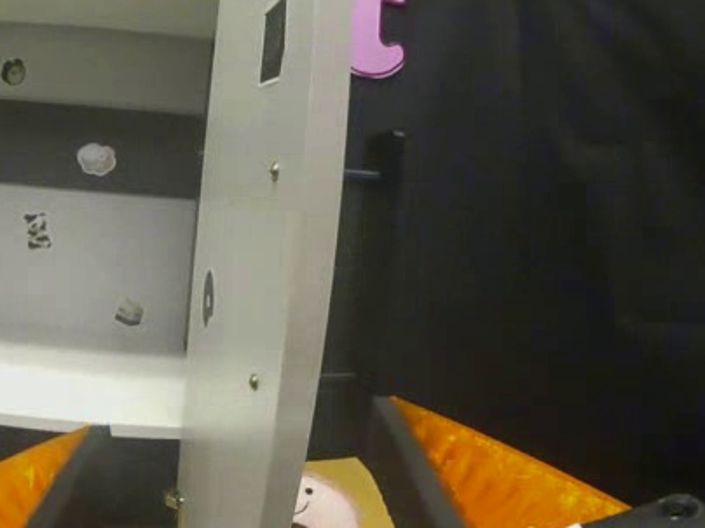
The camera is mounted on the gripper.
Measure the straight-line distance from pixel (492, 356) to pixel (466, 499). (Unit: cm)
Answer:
about 112.3cm
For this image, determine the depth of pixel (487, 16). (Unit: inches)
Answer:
about 42.8in
